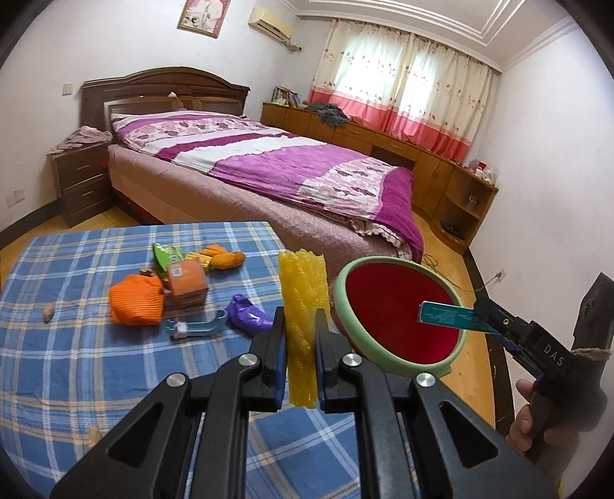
Give the pixel coordinates of the purple wrapper.
Answer:
<249, 315>
Locate the green wrapper with one point.
Answer:
<166, 254>
How far off is the point at <496, 226> from the point at <481, 141>?
Answer:
1.65 metres
Give the depth of the point at <289, 148> relative to the camera.
Answer:
1.58 metres
Give the pixel coordinates of the bed.
Answer:
<268, 163>
